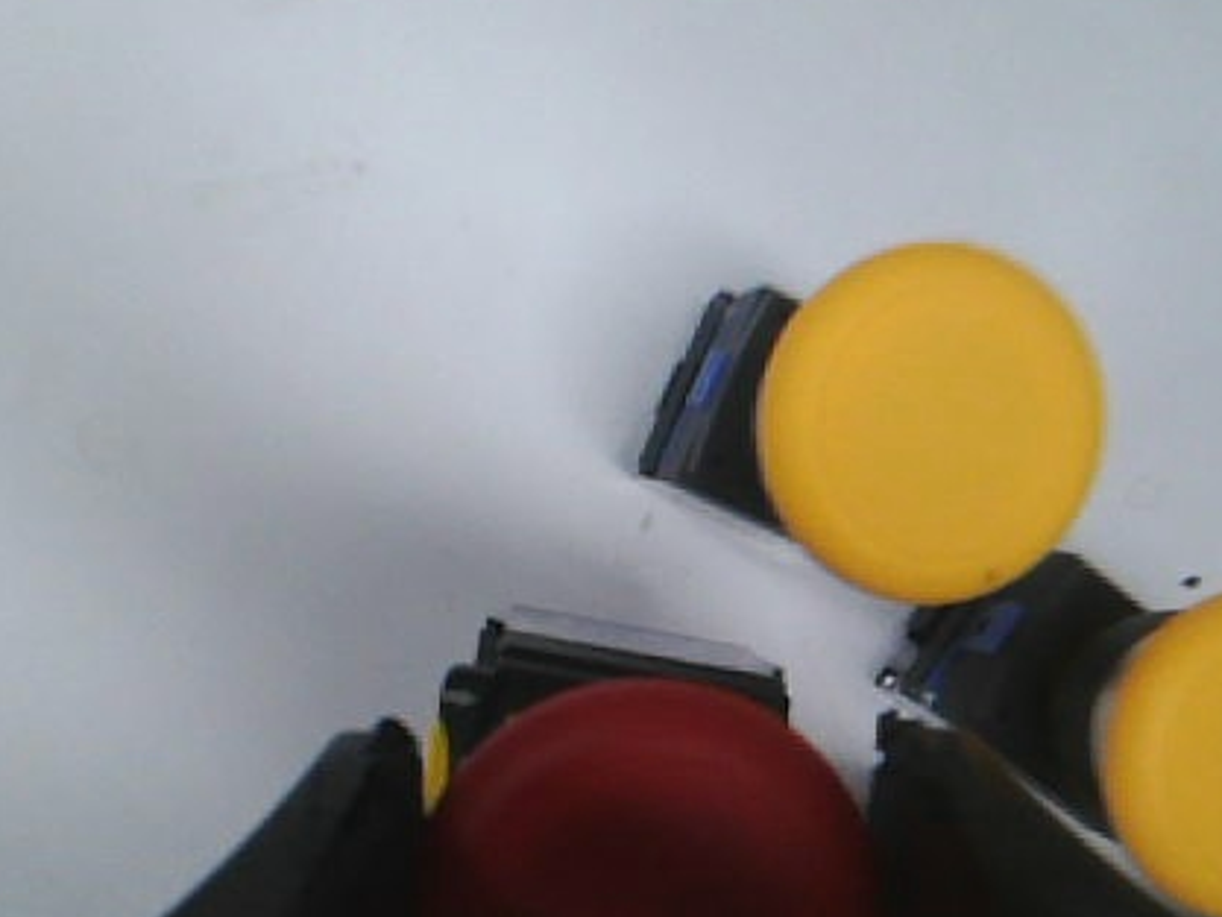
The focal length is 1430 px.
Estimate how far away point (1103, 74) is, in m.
0.235
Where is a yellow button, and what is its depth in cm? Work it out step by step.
Position in the image: (927, 405)
Edge pixels: (808, 546), (1057, 297)
Apparent size = √((1057 − 808)² + (546 − 297)²) = 352 px
Real size ≈ 3.8 cm
Distance = focal length × real size / apparent size = 1430 × 3.8 / 352 = 15.4 cm
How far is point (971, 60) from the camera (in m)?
0.231
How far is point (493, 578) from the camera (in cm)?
22.1
